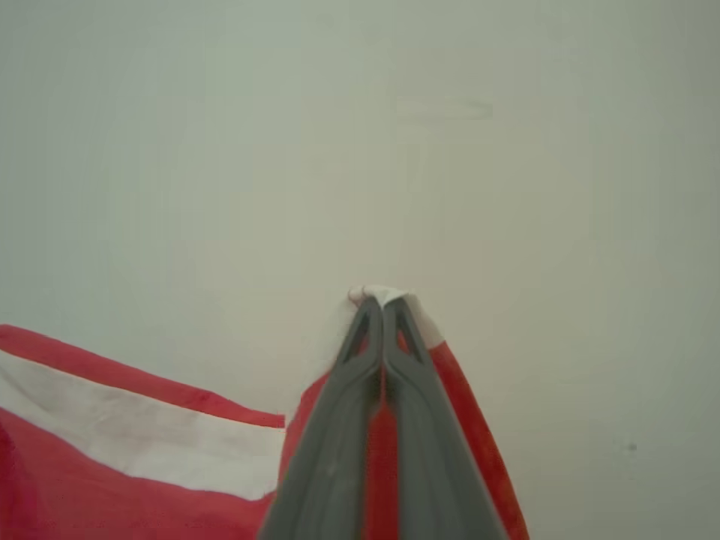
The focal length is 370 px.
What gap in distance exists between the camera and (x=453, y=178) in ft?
1.204

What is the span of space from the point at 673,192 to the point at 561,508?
310mm

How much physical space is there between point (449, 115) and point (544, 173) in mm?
109

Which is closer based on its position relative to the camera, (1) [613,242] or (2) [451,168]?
(1) [613,242]

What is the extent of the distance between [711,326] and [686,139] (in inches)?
6.47

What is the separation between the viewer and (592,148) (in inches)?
12.78

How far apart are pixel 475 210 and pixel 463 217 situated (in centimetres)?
1.4

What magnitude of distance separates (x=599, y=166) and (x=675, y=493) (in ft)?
0.990

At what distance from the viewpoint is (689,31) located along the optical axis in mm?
301

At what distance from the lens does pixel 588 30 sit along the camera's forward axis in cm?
33.1

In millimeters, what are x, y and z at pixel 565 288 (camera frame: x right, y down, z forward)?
(194, 17, 327)

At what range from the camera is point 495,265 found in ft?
1.151

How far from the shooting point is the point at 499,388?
0.343 m

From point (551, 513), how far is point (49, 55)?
73.7cm

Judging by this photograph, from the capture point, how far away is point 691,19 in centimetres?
30.1

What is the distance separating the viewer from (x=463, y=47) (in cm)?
36.6

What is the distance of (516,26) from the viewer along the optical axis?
0.351 m

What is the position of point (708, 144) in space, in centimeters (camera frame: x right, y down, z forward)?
(29.9, -11.0, 28.8)

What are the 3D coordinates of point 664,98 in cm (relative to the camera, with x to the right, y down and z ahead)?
(27.0, -15.4, 30.4)
